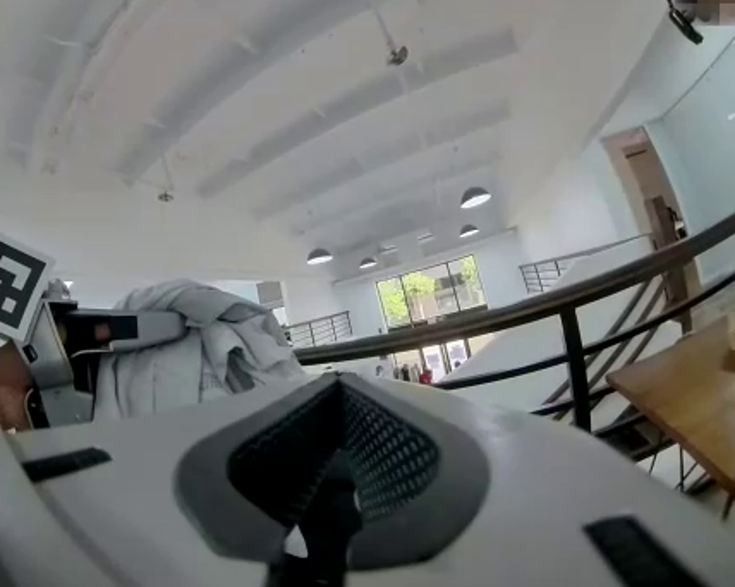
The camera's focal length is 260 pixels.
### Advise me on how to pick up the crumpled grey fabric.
Pinch a raised fold of the fabric and lift it slowly so it doesn't snag on anything nearby.

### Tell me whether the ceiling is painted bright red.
No, the ceiling is white.

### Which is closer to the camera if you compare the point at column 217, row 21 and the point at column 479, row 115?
The point at column 217, row 21

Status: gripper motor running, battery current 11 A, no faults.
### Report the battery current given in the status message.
The battery current is 11 A.

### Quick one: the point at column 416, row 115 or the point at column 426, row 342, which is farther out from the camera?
The point at column 416, row 115

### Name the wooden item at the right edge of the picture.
A wooden table

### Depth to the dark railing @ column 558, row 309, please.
0.87 m

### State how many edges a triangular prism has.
A triangular prism has nine edges.

